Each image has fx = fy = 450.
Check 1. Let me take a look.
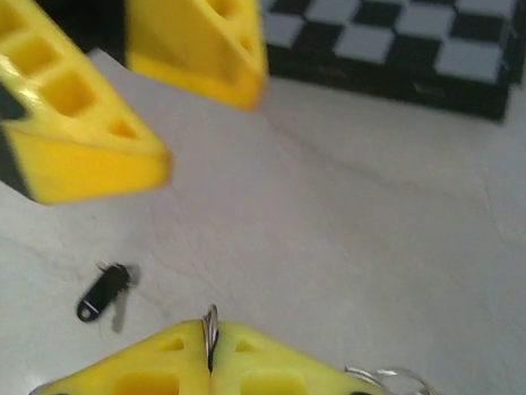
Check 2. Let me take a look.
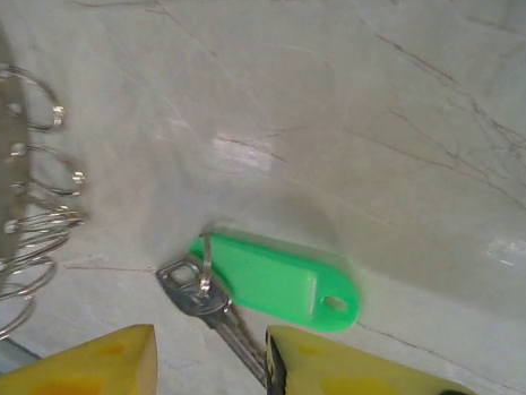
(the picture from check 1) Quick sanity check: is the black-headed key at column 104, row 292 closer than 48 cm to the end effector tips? yes
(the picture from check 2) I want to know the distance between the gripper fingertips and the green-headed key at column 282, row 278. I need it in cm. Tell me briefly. approx 3.1 cm
